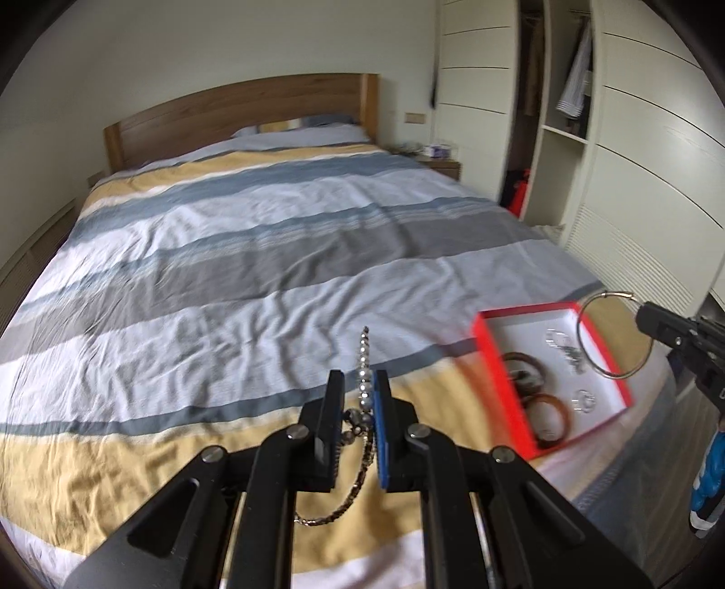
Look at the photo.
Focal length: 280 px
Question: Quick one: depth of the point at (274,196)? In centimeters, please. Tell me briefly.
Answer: Depth: 75.3 centimeters.

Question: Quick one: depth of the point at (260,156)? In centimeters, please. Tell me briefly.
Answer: Depth: 115.1 centimeters.

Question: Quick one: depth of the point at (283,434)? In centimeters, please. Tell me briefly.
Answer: Depth: 7.6 centimeters.

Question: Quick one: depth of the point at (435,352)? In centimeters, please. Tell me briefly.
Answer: Depth: 33.5 centimeters.

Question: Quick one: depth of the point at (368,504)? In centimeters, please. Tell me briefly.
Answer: Depth: 20.3 centimeters.

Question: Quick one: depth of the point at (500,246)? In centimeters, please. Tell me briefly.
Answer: Depth: 53.8 centimeters.

